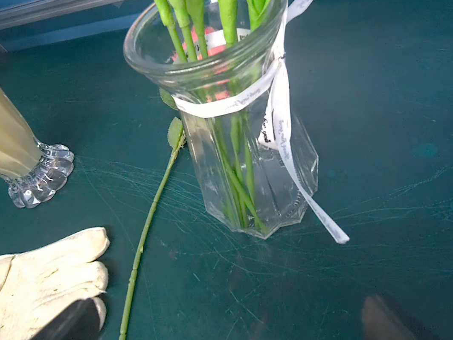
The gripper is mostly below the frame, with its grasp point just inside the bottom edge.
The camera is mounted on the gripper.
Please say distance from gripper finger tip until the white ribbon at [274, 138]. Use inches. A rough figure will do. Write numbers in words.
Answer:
four inches
